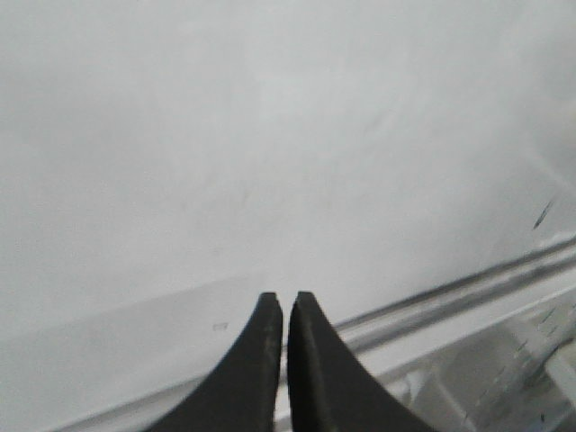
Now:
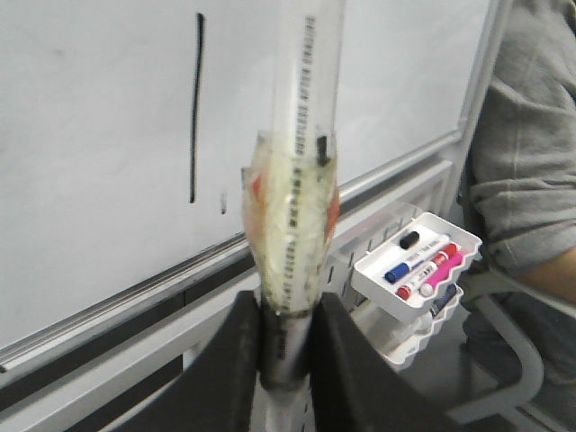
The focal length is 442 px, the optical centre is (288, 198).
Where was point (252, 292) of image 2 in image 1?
on the gripper
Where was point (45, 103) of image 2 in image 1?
[432, 79]
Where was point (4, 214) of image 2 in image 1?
[334, 211]
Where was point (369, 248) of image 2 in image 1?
out of view
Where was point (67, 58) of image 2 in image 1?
[484, 14]
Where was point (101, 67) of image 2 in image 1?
[513, 30]
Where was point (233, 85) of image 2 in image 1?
out of view
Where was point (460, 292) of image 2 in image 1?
out of view
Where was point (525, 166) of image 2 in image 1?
out of view
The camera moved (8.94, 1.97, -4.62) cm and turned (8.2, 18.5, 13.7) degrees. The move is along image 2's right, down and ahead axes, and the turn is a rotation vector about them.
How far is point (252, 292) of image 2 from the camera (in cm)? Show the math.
Same point in image 1: it moves with the camera, so can't triangulate
Depth by eye ≈ 11.1 cm
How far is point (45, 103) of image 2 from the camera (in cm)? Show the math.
Same point in image 1: (432, 79)
Lens distortion: small
With the camera's turn undone = (432, 79) rotated by (-8.2, -18.5, -13.7) degrees = (261, 136)
Disparity in x = 261 - 45 = 216 px
Pixels from centre = 261 - 288 = -27 px
Depth = (focal length × move right - pixels from centre × move ahead) / disparity = (442 × 8.94 - (-27) × (-4.62)) / 216 = (3951.48 - 124.74) / 216 = 3826.74 / 216 = 17.7 cm
